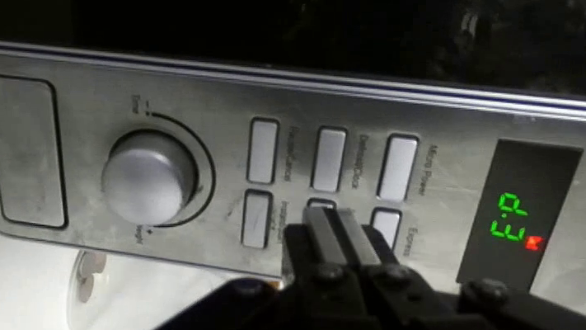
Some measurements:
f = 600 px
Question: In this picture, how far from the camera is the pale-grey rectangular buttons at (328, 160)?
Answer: roughly 20.0 centimetres

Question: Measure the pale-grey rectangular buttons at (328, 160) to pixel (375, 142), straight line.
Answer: roughly 1.6 centimetres

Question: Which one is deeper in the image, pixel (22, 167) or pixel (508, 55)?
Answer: pixel (22, 167)

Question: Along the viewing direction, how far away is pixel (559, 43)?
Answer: roughly 17.5 centimetres

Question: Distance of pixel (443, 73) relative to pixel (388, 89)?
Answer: roughly 1.6 centimetres

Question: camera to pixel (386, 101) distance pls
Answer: roughly 18.9 centimetres

